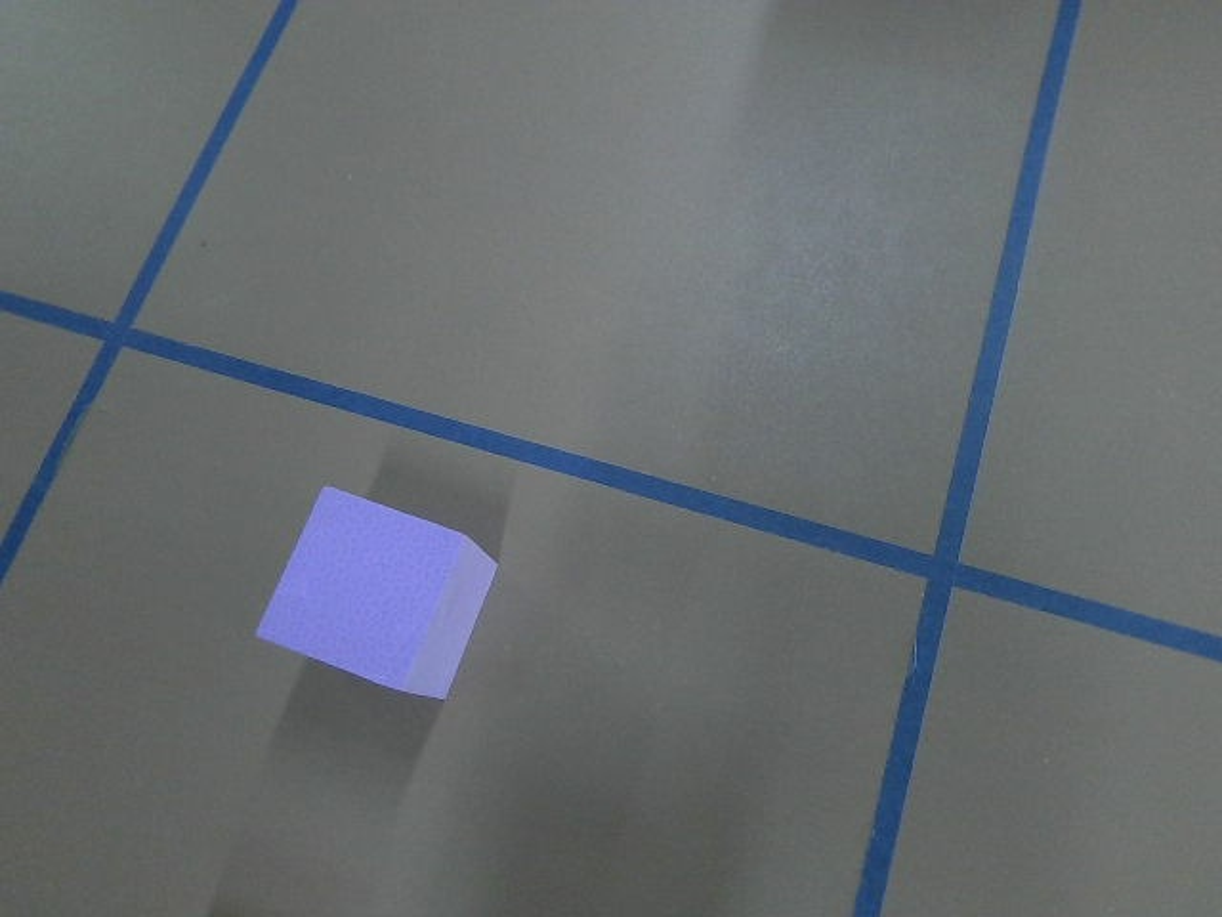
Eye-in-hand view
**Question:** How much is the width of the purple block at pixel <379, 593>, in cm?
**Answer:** about 7.8 cm

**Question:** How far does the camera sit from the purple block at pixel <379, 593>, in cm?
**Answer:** about 32.6 cm

